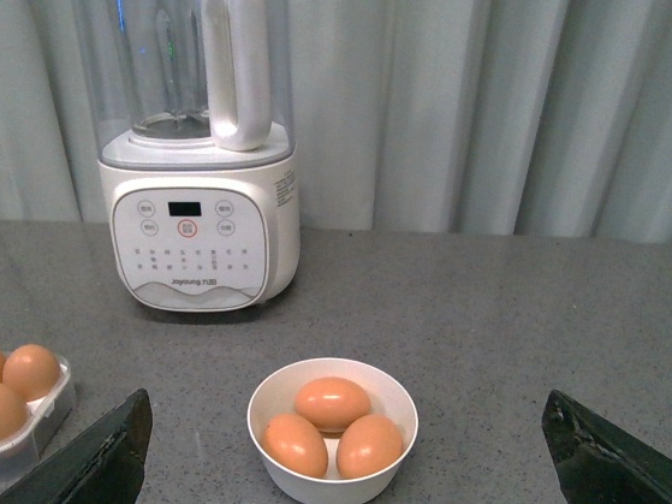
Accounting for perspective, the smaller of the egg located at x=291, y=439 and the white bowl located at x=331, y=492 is the egg.
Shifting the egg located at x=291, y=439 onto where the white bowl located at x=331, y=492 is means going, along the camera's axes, 2.5cm to the right, 2.8cm down and 1.9cm back.
